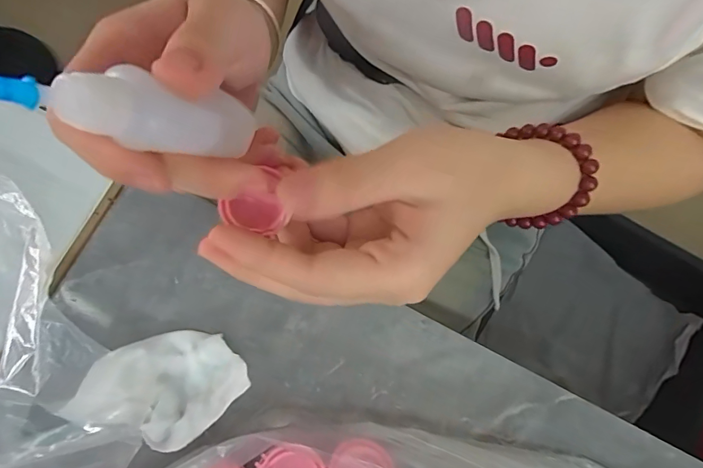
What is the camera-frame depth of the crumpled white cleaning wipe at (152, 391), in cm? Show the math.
Edge pixels: (78, 386), (250, 385)
Real size across the view ≈ 7.7 cm
Size in the image = √((250 - 78)² + (386 - 385)²) = 172 px
Focal length ≈ 390 px
Distance from the camera = focal length · real size / size in the image = 390 · 7.7 / 172 = 17.5 cm
